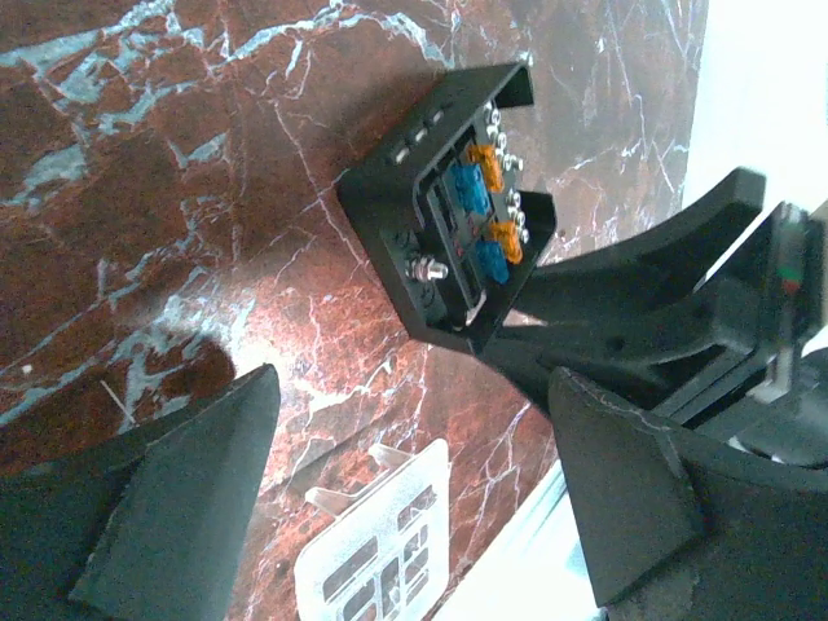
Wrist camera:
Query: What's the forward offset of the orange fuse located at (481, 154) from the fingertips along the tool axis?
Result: 7.7 centimetres
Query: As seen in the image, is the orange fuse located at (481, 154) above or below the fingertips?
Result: Above
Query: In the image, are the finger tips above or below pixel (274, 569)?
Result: Above
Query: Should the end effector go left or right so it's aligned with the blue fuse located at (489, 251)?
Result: Right
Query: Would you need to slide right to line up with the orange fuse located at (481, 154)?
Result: Yes
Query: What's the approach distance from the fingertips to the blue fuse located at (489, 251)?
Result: 6.6 centimetres
